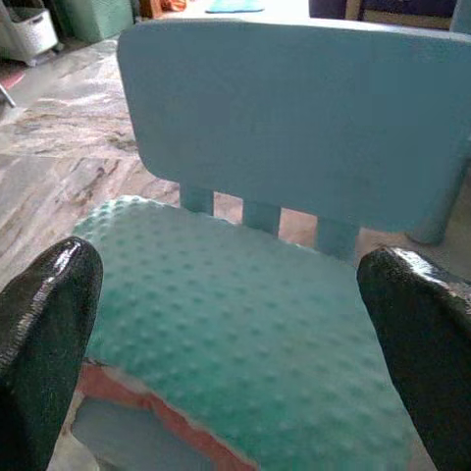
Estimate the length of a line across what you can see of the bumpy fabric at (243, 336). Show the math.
Real span ≈ 19.7 cm
Edges: (212, 430), (276, 240)
Span in pixels = √((276 − 212)² + (430 − 240)²) = 200 px
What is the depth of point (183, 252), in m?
0.424
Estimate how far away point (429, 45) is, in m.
0.332
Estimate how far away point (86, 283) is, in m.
0.090
